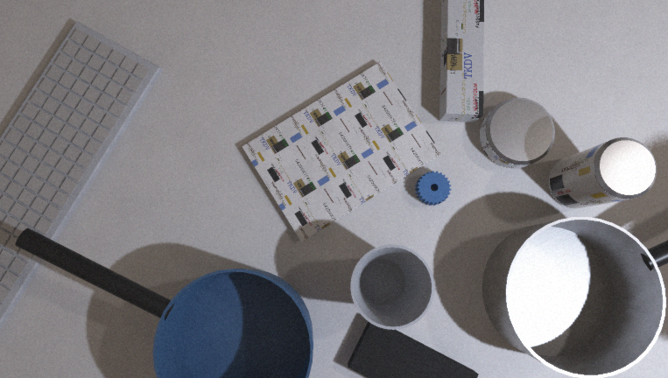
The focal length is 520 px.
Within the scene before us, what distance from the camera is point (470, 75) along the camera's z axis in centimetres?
64.9

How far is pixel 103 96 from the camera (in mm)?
660

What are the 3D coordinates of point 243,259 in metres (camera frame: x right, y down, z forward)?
(-0.114, 0.089, 0.654)

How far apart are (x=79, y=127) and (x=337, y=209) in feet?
1.13

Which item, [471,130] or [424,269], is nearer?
[424,269]

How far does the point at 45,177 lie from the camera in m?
0.65

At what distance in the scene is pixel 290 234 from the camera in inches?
25.95

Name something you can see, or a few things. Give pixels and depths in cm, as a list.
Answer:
- pot (212,329): 63.9 cm
- cup (392,287): 64.9 cm
- box (411,367): 61.8 cm
- gear (438,185): 64.7 cm

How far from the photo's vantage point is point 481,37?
2.150 ft

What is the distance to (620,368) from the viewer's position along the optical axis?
0.55 metres

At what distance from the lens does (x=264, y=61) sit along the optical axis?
0.69 m

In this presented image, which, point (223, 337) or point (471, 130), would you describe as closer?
point (223, 337)

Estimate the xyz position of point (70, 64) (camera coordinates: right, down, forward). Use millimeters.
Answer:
(-339, -160, 665)

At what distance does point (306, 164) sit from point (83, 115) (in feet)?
0.96

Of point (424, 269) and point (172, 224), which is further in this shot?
point (172, 224)

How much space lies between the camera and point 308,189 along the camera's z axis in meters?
0.65

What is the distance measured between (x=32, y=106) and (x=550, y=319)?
703mm

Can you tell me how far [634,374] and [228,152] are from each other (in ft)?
1.89
